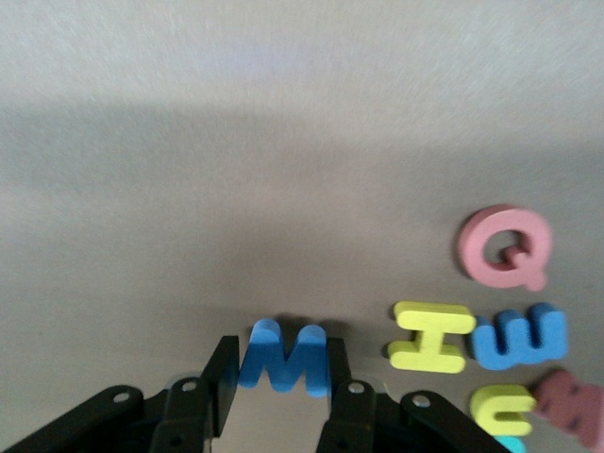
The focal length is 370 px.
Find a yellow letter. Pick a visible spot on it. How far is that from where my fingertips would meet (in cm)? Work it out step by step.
Where the fingertips would meet: pixel (282, 368), depth ~ 16.4 cm
Yellow letter: pixel (502, 409), depth ~ 16.5 cm
Ahead = object depth - fingertip depth = 16.5 - 16.4 = 0.1 cm
Right of the fingertips ~ 10.0 cm
Down from the fingertips ~ 1.9 cm
Total distance = sqrt(ahead**2 + right**2 + down**2) = sqrt(0.1**2 + 10.0**2 + 1.9**2) = 10.2 cm
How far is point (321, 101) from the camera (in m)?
0.133
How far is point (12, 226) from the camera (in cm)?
15.5
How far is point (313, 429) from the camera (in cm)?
18.2
